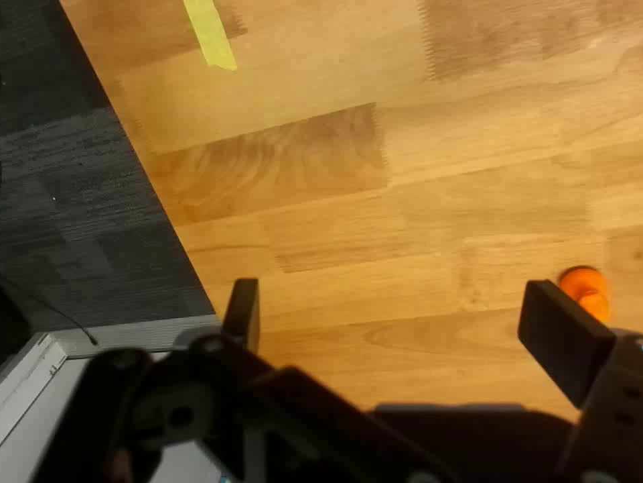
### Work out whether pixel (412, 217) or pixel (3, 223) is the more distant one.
It would be pixel (3, 223).

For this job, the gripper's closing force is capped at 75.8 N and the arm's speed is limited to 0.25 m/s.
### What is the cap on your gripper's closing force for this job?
The closing force is capped at 75.8 N.

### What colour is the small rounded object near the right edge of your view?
The small rounded object is orange.

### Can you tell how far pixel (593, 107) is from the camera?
Around 37.6 cm.

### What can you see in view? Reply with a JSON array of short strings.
["wooden surface", "strip of tape", "small rounded object", "gripper", "dark flooring", "thin cable"]

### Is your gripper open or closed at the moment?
Open

